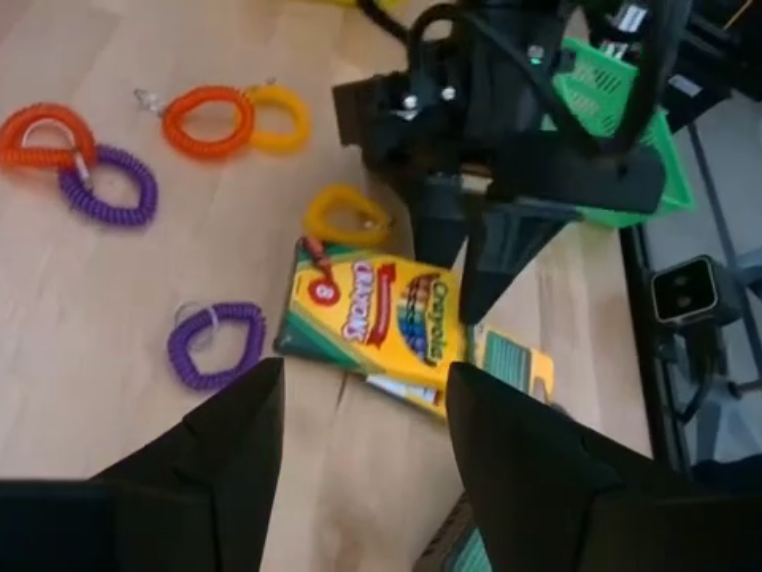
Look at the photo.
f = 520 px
Q: Which side edge of the image is the purple coil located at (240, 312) not close to, left or right?
A: right
Q: If the purple coil were pushed a little toward the right edge of the frame, would it get farther from the centre?
A: no
